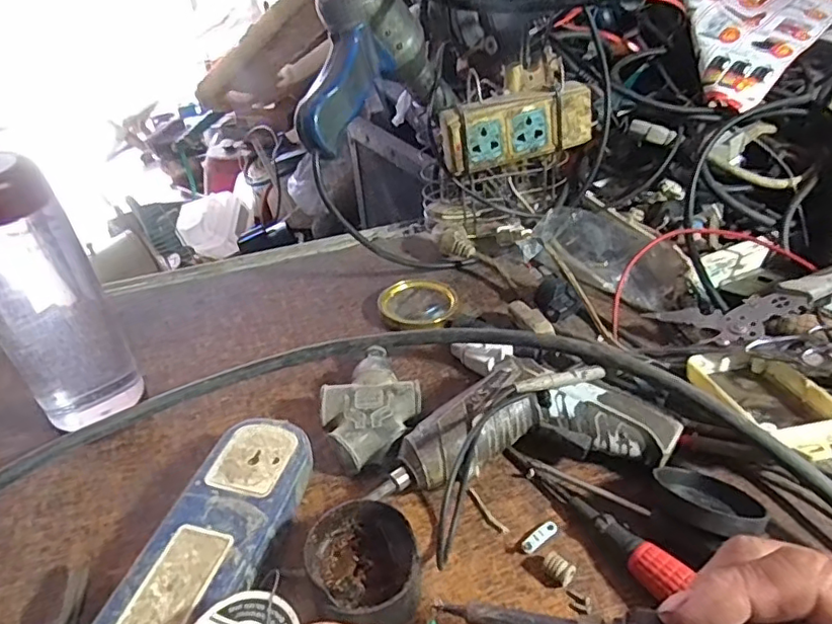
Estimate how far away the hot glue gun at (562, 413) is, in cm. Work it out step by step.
Edge pixels: (396, 456), (682, 424)
Real span ≈ 18.4 cm
Apparent span = sqrt((682 - 396)^2 + (456 - 424)^2) = 288 px
Focal length ≈ 590 px
Depth = focal length * real span / apparent span = 590 * 18.4 / 288 = 37.7 cm
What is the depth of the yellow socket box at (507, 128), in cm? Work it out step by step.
Edge pixels: (441, 144), (591, 112)
Real span ≈ 14.0 cm
Apparent span = sqrt((591 - 441)^2 + (144 - 112)^2) = 153 px
Depth = focal length * real span / apparent span = 590 * 14.0 / 153 = 54.0 cm
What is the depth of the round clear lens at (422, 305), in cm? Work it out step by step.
Edge pixels: (376, 303), (458, 303)
Real span ≈ 7.2 cm
Apparent span = 458 - 376 = 82 px
Depth = focal length * real span / apparent span = 590 * 7.2 / 82 = 51.8 cm
